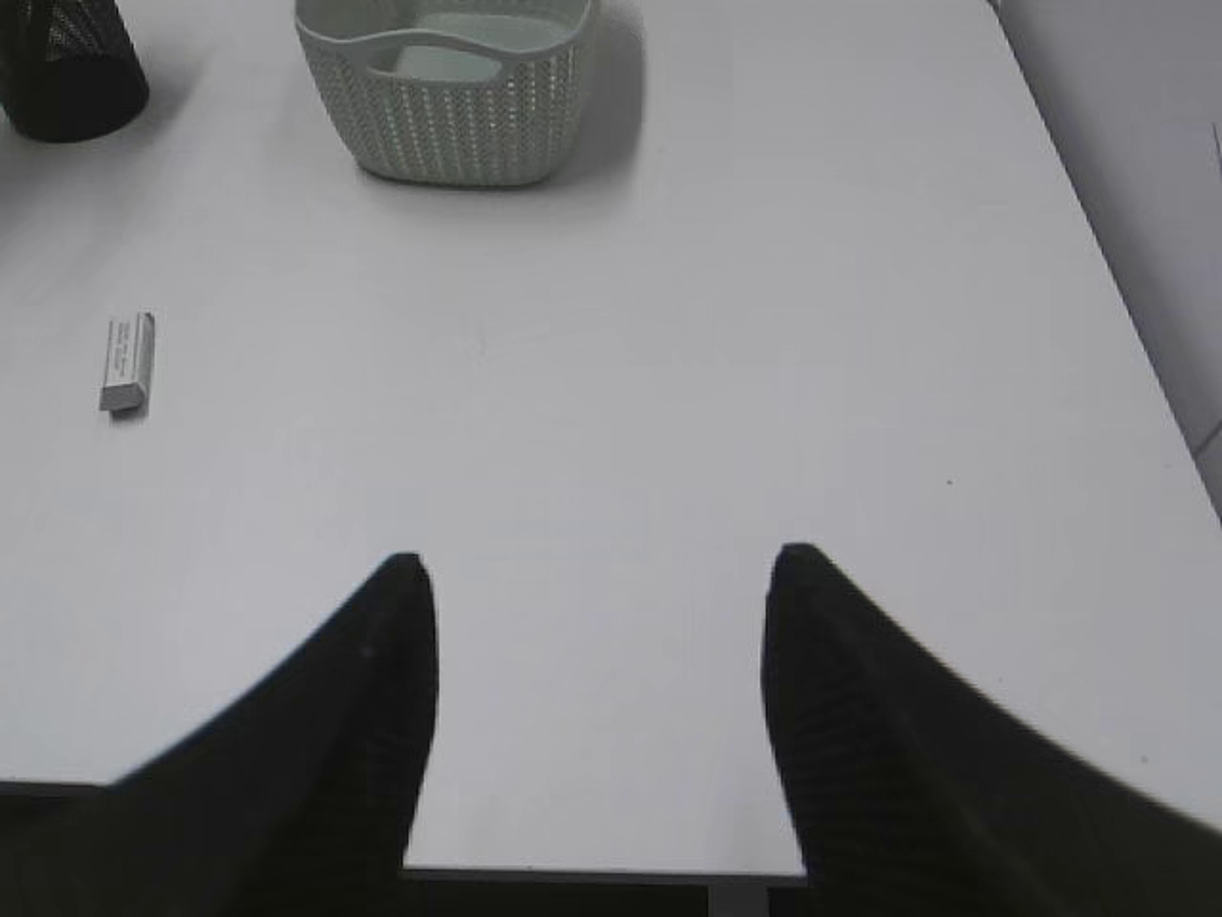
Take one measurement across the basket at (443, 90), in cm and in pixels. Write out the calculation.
Physical size ≈ 13.6 cm
Edges: (319, 93), (587, 93)
Size in pixels = 587 − 319 = 268 px
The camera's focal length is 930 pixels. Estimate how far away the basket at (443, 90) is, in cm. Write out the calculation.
Depth = focal length × physical size / size in pixels = 930 × 13.6 / 268 = 47.2 cm
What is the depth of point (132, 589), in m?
0.363
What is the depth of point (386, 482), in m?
0.396
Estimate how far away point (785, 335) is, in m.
0.453
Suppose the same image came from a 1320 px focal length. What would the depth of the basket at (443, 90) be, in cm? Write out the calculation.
Depth = focal length × physical size / size in pixels = 1320 × 13.6 / 268 = 67.0 cm
